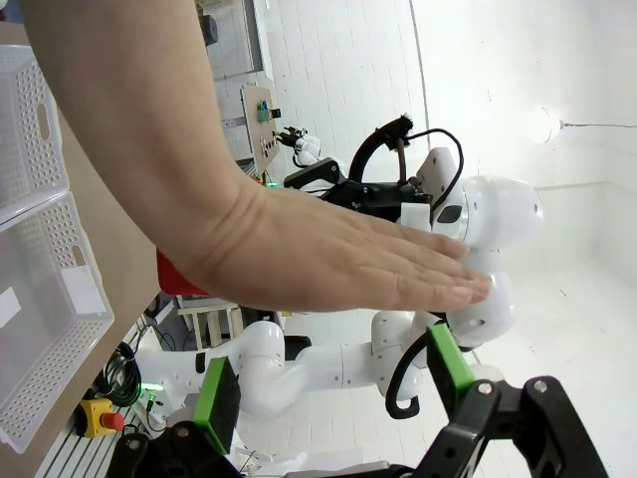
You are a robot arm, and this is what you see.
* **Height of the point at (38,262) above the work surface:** 0 millimeters
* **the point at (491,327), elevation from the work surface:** 606 millimeters
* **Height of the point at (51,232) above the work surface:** 17 millimeters
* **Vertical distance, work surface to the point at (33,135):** 33 millimeters
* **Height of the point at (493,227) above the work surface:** 610 millimeters
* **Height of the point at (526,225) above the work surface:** 658 millimeters
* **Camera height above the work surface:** 431 millimeters
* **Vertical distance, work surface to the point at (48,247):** 0 millimeters
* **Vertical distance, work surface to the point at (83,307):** 24 millimeters
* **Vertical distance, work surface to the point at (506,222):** 627 millimeters
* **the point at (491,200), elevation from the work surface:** 608 millimeters
